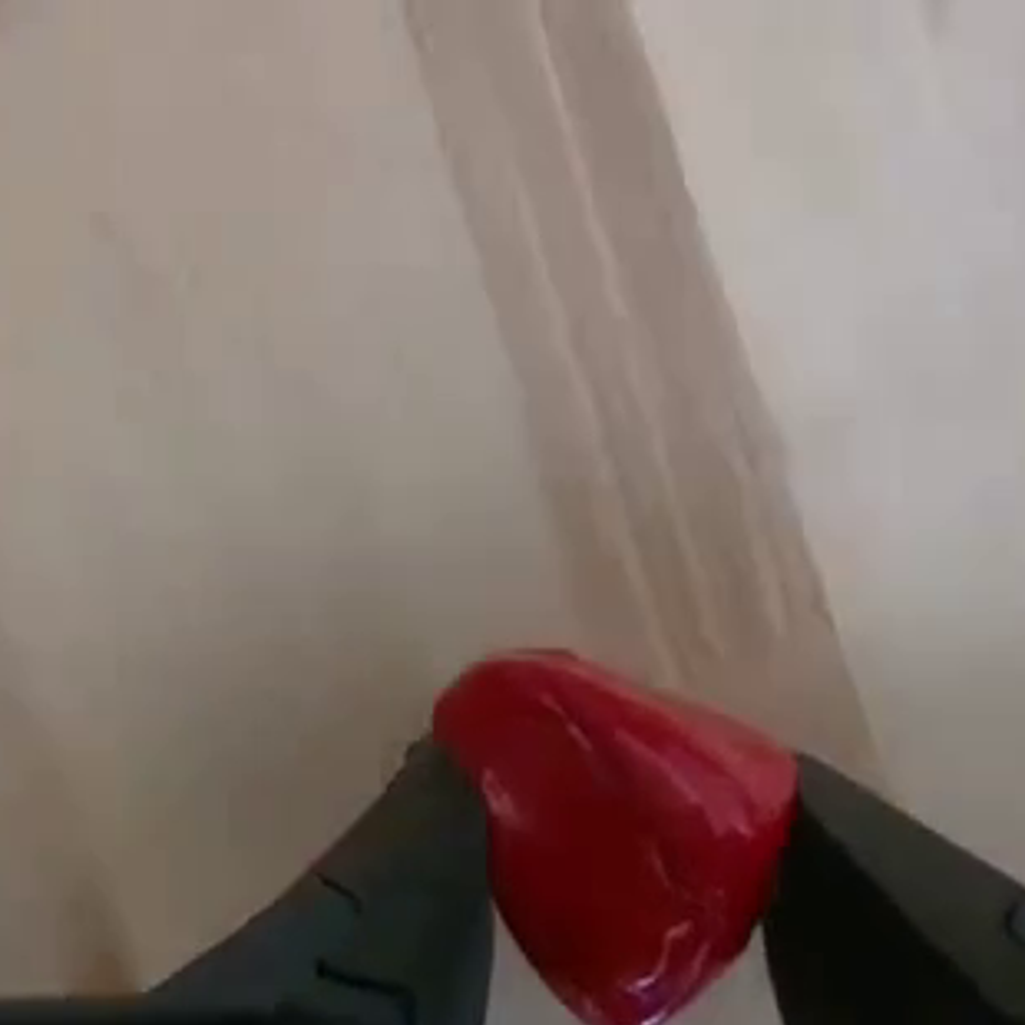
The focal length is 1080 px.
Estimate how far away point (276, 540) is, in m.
0.12
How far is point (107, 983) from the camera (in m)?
0.13
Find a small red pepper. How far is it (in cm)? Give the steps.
Position in the image: (639, 791)
Edge pixels: (536, 965), (647, 692)
Apparent size = √((647 - 536)² + (965 - 692)²) = 295 px
Actual size ≈ 2.5 cm
Depth = focal length × actual size / apparent size = 1080 × 2.5 / 295 = 9.2 cm
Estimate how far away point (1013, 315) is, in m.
0.12
